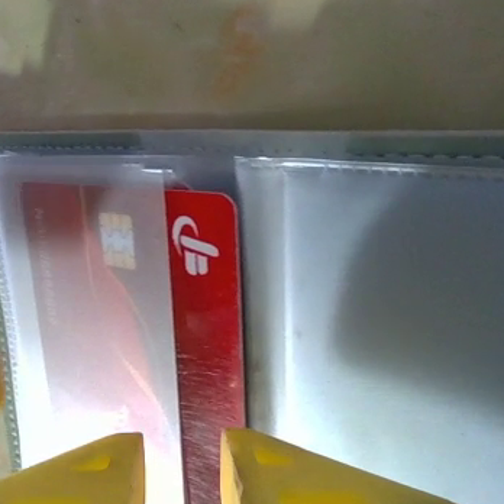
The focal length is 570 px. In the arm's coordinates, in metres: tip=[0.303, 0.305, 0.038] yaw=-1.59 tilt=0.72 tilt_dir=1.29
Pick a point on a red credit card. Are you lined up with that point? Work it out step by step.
Red credit card: pixel (202, 220)
Going straight down, the gripper lands at: (238, 414)
Offset right in the image ≈ -0.007 m
Offset up in the image ≈ 0.036 m
Image right, in the arm's axes = (cos(yaw), sin(yaw)) = (cos(-1.59), sin(-1.59)) = (-0.019, -1.000)
Image up, in the arm's axes = (-sin(yaw), cos(yaw)) = (1.000, -0.019)
Move = offset right * image right + offset up * image up = -0.007 * (-0.019, -1.000) + 0.036 * (1.000, -0.019) = (0.036, 0.006) m
Goal = tip + move = (0.303, 0.305) + (0.036, 0.006) = (0.339, 0.311) m
Length of the move = sqrt(0.036^2 + 0.006^2) = 0.036 m
Lined up (within 0.02 m)? 0.036 >= 0.02, so no
